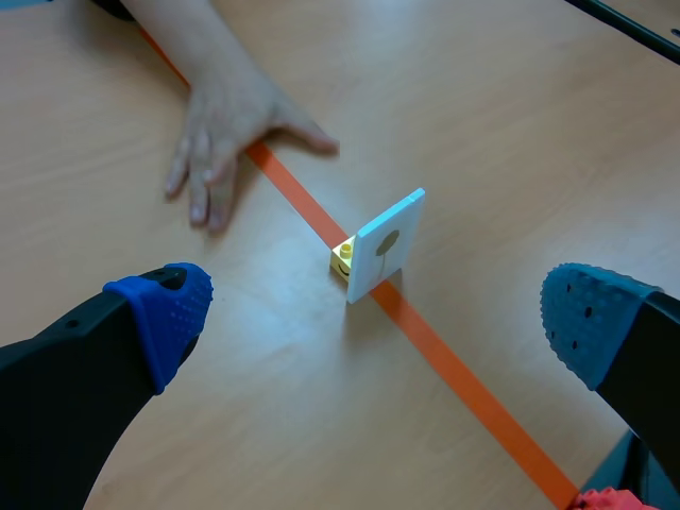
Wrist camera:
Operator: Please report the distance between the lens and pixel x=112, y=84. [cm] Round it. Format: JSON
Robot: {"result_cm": 39}
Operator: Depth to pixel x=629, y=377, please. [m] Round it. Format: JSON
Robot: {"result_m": 0.08}
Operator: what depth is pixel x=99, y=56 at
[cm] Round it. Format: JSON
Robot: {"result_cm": 41}
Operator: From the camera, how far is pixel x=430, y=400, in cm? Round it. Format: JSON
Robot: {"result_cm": 28}
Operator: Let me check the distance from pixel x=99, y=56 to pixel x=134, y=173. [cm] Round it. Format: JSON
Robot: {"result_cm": 16}
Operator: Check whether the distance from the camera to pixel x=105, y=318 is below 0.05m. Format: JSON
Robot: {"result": false}
